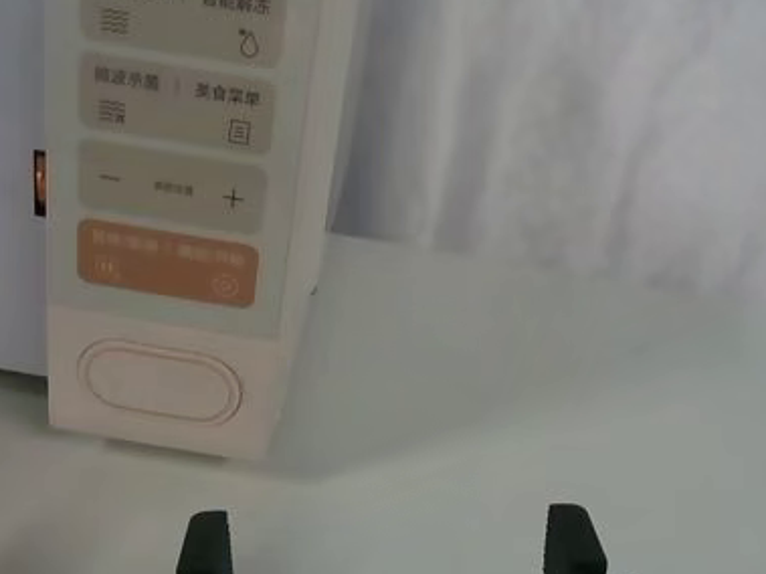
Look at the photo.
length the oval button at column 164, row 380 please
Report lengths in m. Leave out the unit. 0.055
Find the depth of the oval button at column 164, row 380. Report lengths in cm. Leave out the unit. 27.4
